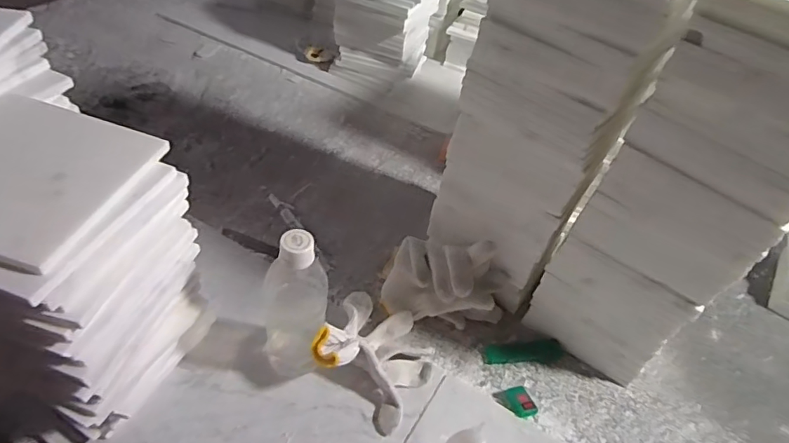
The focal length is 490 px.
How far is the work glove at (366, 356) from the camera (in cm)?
57.5
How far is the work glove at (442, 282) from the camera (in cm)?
64.4
